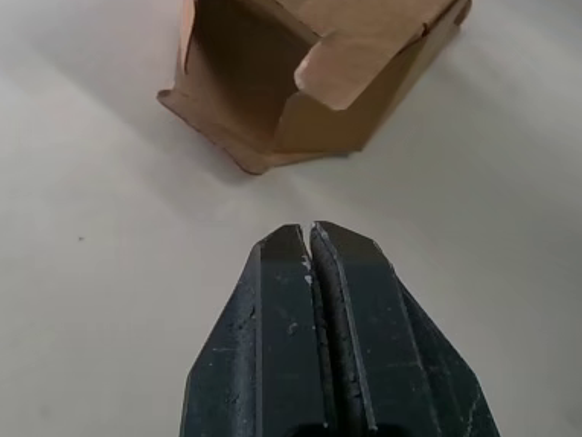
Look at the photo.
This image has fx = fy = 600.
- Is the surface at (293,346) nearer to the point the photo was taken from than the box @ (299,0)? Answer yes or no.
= Yes.
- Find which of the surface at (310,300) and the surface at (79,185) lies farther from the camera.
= surface at (79,185)
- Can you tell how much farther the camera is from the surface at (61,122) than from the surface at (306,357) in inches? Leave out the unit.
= 6.2
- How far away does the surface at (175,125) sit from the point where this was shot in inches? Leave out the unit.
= 9.3
